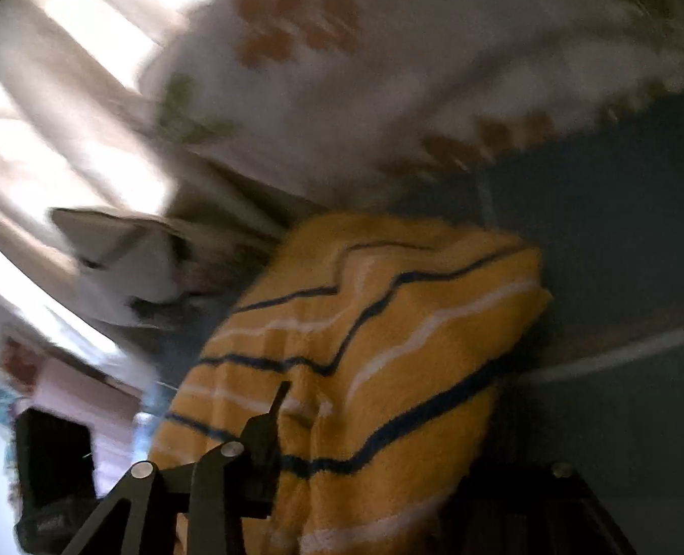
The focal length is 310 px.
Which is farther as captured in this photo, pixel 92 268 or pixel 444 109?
pixel 92 268

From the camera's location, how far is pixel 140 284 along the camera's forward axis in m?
0.390

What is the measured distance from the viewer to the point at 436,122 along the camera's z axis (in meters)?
0.197

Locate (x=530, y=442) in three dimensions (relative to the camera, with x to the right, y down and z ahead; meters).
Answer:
(0.083, 0.070, 0.104)

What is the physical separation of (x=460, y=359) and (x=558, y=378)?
0.068 m

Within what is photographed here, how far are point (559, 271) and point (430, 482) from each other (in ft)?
0.429

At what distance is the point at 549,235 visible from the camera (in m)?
0.152

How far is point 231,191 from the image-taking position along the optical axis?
0.340 metres

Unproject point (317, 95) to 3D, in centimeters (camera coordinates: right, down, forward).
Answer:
(-1.8, -13.2, 19.7)

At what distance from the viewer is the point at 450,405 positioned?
3.16 inches

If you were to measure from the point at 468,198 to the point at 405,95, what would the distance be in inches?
3.44

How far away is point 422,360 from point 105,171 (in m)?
0.439

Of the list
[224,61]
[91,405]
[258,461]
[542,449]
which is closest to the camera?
[258,461]

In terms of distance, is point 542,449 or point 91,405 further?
point 91,405

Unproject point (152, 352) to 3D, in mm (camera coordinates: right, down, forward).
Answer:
(-464, 171, 644)

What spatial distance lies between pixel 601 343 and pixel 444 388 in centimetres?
8.8

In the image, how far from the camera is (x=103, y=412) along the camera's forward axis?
51.56 inches

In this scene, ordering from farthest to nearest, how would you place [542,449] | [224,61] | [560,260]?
1. [224,61]
2. [560,260]
3. [542,449]

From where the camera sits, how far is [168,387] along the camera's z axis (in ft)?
1.548

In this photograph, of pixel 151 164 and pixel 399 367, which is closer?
pixel 399 367

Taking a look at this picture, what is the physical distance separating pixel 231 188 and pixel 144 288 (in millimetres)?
208

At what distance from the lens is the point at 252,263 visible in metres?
0.407

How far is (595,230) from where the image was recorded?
0.422ft
